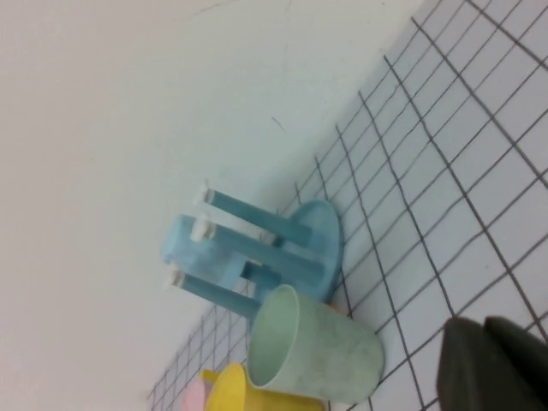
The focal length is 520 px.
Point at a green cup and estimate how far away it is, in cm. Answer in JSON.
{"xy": [312, 346], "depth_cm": 33.8}
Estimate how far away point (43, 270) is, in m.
0.695
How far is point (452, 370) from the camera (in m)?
0.105
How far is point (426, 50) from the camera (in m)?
0.493
